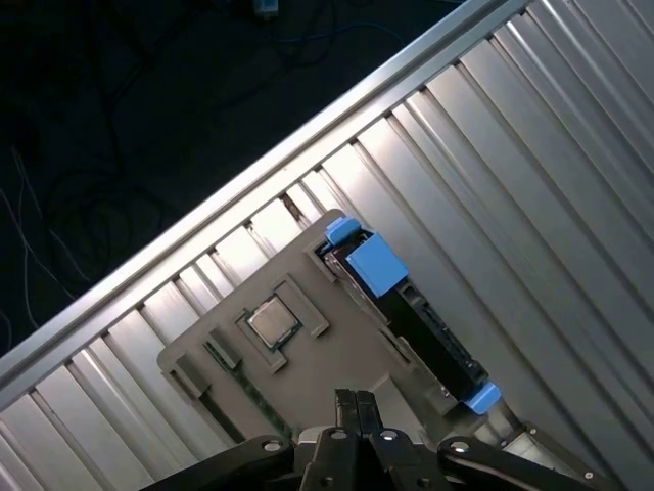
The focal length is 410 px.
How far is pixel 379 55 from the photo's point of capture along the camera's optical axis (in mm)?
1194

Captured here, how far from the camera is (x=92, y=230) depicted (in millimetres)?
1173

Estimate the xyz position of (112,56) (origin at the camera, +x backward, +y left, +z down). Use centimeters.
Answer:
(-116.3, 62.3, -56.4)

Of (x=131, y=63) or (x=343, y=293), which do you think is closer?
(x=343, y=293)

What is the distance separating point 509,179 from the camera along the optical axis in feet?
1.20

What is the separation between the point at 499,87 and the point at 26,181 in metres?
1.32

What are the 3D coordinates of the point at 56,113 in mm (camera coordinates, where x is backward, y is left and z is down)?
(-1166, 789, -402)

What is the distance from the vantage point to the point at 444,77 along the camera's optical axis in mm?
365

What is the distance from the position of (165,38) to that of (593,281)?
4.107 feet

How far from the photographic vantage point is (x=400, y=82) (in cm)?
36.5

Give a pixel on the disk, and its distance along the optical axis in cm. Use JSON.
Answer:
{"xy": [429, 331], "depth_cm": 20.6}

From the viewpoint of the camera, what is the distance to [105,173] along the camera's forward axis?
1168mm

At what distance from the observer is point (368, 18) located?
3.910ft

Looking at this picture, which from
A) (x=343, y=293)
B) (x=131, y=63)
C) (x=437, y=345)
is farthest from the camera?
(x=131, y=63)

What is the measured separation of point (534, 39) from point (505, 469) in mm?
396

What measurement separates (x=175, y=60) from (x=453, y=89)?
105.7 centimetres

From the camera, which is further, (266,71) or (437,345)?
(266,71)

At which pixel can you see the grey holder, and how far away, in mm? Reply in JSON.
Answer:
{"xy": [327, 353], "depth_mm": 351}

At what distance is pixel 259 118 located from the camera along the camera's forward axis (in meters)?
1.18

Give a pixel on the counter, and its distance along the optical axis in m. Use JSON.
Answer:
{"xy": [531, 154], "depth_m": 0.366}
